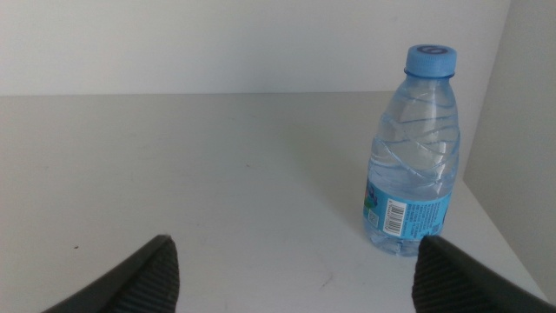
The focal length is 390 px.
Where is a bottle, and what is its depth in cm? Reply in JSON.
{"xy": [415, 142], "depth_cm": 27.0}
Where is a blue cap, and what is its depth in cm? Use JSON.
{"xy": [431, 57], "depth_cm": 24.6}
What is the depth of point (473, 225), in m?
0.360
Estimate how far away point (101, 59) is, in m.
0.592
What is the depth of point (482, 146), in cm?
63.6
